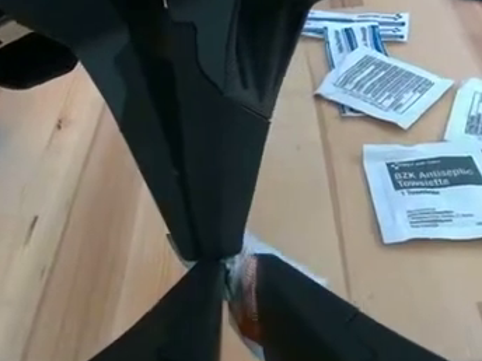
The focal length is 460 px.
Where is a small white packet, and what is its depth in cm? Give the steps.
Location: (390, 90)
Edges: (335, 68), (430, 106)
Span in the image = sqrt((430 - 335)**2 + (106 - 68)**2) = 102 px
True span ~ 5.7 cm
Distance = focal length * true span / span in the image = 460 * 5.7 / 102 = 25.7 cm
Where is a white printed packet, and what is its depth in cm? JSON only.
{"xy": [437, 195], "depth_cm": 19.3}
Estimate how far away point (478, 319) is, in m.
0.158
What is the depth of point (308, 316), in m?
0.073
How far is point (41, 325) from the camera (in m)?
0.182
